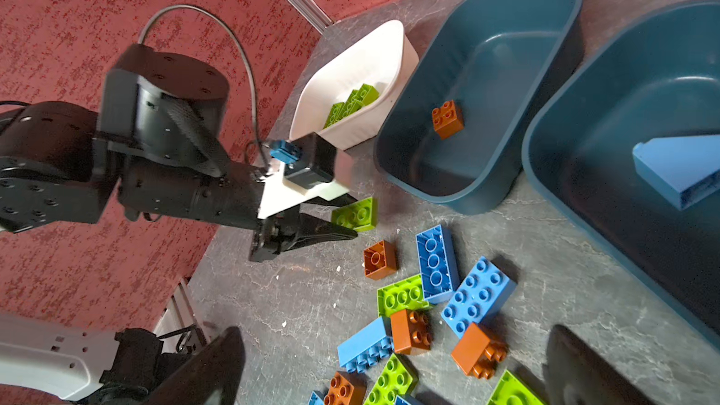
**In the image, is the blue brick at (484, 289) up or down from the orange-brown lego at (478, 351)?**
up

**where is the orange-brown brick at (411, 335) relative to the blue brick at (484, 289) in camera left/right, up/down, forward/back terms? Answer in centimeters.**
6.0 left, then 4.5 down, then 1.8 forward

**To line the gripper up with the orange-brown lego at (478, 351) along the image's horizontal axis, should it move left or right?**
right

**Does a 12 cm forward stroke of the gripper leave the fingertips short of the orange-brown lego at (478, 351)?**
nope

